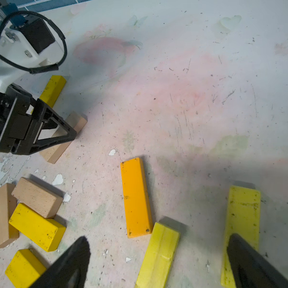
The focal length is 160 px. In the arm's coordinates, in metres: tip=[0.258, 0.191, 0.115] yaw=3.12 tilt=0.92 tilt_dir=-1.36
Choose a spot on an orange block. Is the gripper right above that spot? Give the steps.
Orange block: at (135, 197)
Where the gripper would land: (179, 235)
Gap right in the picture ≈ -0.052 m
Gap up in the picture ≈ 0.039 m
Picture right, in the arm's axes = (cos(yaw), sin(yaw)) = (cos(3.12), sin(3.12)) = (-1.000, 0.022)
Picture up, in the arm's axes = (-sin(yaw), cos(yaw)) = (-0.022, -1.000)
Move = gap right × picture right + gap up × picture up = -0.052 × (-1.000, 0.022) + 0.039 × (-0.022, -1.000) = (0.051, -0.040) m
Target = tip + move = (0.258, 0.191) + (0.051, -0.040) = (0.309, 0.151) m
Distance to move = √(0.051² + (-0.040)²) = 0.065 m
Lined up (within 0.02 m)? 0.065 ≥ 0.02, so no
